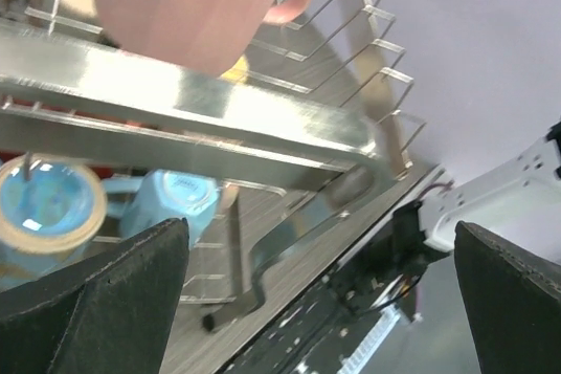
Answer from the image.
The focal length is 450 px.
Does the cup at [39, 214] appear on the right-hand side relative to the gripper?
=> No
how far do the fingers have to go forward to get to the light blue mug at [175, 194]
Use cm. Leave out the unit.
=> 16.8
Would moving the gripper 5 cm in its pointing direction leave it still before the cup at [39, 214]?
=> Yes
